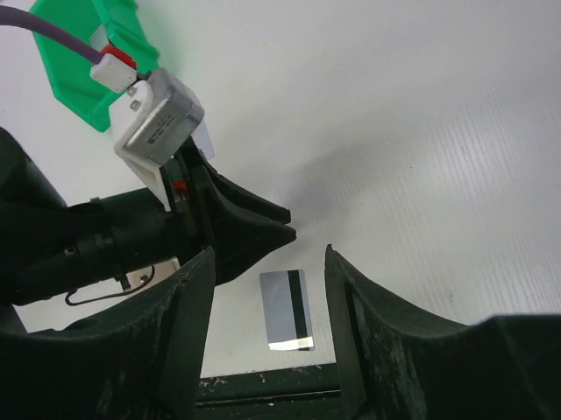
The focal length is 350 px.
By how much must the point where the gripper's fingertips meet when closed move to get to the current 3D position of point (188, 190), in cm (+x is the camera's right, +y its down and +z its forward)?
(-5.3, -3.3, 6.8)

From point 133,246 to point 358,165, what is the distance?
0.220m

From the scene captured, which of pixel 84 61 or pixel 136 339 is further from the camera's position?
pixel 84 61

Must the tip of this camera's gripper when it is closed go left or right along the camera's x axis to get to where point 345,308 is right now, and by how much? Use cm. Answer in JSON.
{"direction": "right", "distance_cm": 2.4}

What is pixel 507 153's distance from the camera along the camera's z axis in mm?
289

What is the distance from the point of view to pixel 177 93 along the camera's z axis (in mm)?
172

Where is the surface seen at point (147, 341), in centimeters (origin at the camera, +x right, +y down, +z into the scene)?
(-3.0, 2.8, 7.5)

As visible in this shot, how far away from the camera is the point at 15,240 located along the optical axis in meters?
0.169

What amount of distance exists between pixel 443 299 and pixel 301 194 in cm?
16.9

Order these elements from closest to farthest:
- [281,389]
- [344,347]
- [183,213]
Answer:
[344,347]
[183,213]
[281,389]

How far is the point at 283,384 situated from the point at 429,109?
0.319m

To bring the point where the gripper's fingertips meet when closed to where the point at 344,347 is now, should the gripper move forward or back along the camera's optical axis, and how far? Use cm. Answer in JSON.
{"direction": "back", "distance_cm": 4.6}

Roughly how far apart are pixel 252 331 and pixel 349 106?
0.266 m

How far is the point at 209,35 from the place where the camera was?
42.2cm

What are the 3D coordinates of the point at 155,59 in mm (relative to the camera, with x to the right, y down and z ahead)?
(-167, -201, 448)

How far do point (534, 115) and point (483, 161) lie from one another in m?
0.052

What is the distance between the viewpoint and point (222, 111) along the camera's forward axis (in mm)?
412

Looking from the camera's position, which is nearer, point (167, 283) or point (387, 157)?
point (167, 283)

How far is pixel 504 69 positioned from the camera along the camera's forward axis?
292 millimetres

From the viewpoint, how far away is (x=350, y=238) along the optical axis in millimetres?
344

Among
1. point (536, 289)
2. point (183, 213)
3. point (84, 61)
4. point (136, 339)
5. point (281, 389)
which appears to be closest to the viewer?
point (136, 339)

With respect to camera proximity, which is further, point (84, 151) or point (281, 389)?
point (84, 151)

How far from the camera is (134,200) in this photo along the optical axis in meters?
0.232

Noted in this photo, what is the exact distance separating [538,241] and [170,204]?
0.288 m

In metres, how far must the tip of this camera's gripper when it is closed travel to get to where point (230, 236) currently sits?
0.113

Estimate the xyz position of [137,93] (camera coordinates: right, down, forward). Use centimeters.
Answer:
(-7.8, -6.3, 18.2)

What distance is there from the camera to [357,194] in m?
0.342
